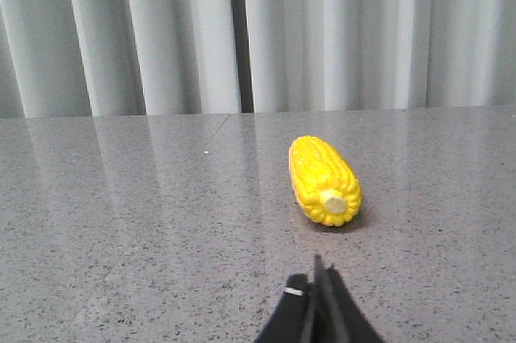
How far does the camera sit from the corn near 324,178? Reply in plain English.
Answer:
Looks like 36.2 centimetres.
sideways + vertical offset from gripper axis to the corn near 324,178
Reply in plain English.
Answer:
Shift 0.8 centimetres right and 5.7 centimetres down.
